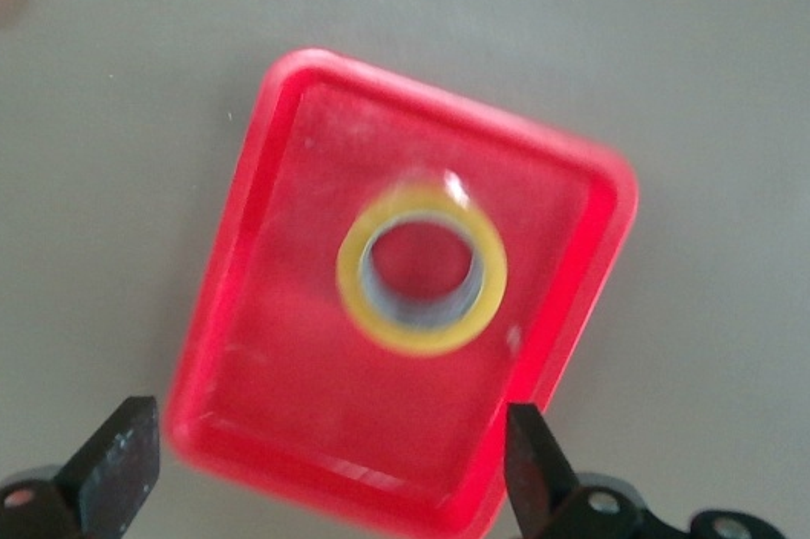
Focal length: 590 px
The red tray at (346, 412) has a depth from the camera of 47 cm.
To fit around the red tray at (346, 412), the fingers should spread 26 cm.
